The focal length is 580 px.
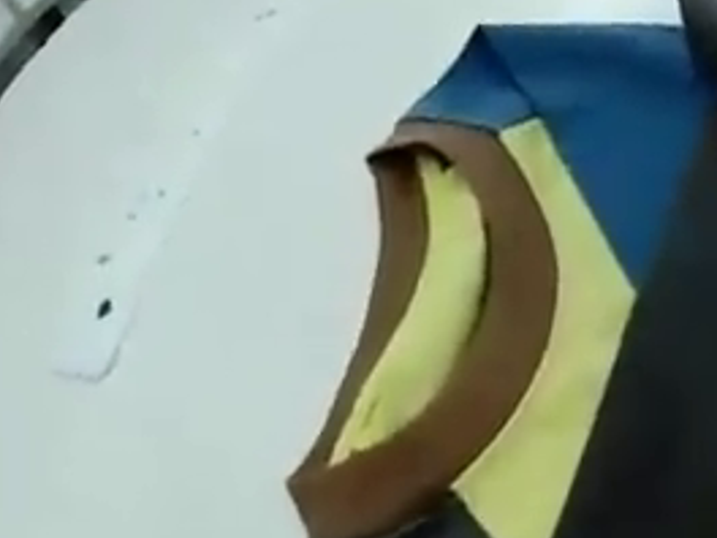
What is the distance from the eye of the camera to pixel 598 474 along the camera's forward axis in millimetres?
122

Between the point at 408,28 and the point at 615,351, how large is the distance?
0.211 meters

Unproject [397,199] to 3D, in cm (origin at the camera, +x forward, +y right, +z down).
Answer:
(20.2, 1.3, -2.4)

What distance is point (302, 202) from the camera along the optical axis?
23.2 cm

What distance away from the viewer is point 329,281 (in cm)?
20.1

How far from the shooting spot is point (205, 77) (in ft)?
1.162

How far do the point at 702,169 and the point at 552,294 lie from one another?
0.064m

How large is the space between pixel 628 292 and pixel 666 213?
0.030m

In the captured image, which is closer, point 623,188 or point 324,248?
point 623,188

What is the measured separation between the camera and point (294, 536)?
15.4 cm

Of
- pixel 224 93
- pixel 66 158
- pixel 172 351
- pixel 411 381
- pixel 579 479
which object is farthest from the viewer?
pixel 66 158

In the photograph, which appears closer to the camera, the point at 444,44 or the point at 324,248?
the point at 324,248

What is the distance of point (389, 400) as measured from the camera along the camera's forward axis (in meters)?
0.153

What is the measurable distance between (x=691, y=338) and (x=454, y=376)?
64 millimetres

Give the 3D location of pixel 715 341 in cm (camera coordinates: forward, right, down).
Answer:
(12.4, 8.9, 1.7)

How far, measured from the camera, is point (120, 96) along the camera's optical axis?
415 millimetres

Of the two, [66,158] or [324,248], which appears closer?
[324,248]

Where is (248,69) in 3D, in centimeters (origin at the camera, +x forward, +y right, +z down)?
(33.1, -7.2, -11.9)

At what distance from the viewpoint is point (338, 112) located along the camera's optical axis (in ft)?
0.852

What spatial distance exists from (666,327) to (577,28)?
13.6 cm

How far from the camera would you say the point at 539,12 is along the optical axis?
0.250m

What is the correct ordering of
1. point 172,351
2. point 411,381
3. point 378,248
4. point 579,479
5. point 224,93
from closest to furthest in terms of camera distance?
point 579,479
point 411,381
point 378,248
point 172,351
point 224,93

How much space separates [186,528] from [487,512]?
0.103 meters
